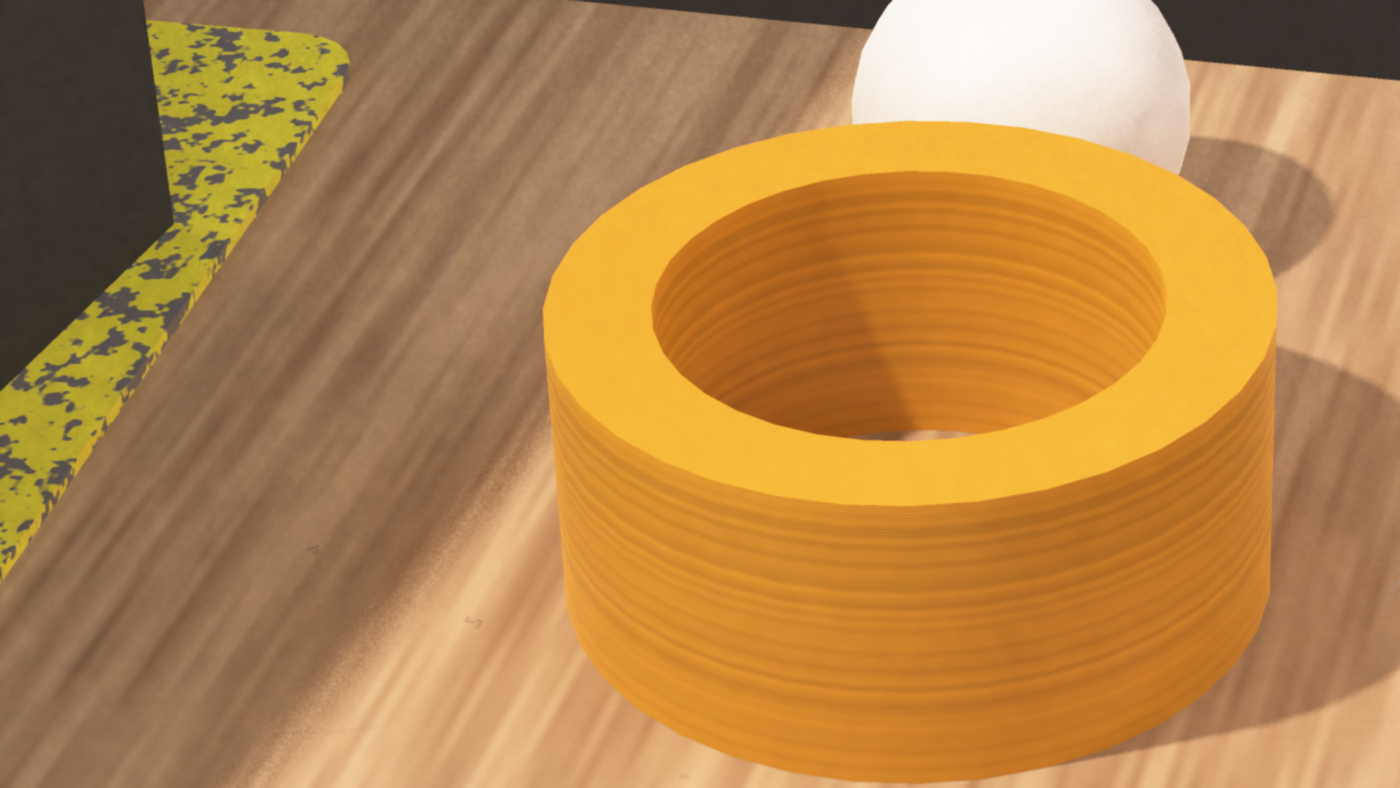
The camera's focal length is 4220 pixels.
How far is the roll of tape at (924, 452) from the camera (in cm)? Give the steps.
Physical span ≈ 10.5 cm
Edges: (554, 452), (1272, 452)
Span in pixels = 1272 - 554 = 718 px
Depth = focal length * physical span / span in pixels = 4220 * 10.5 / 718 = 61.7 cm
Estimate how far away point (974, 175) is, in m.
0.652
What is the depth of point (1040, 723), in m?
0.599
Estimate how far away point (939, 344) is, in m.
0.670
